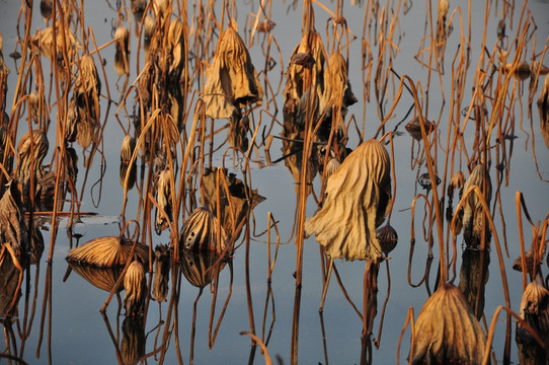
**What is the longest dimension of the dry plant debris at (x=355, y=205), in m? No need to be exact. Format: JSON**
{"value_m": 0.3}

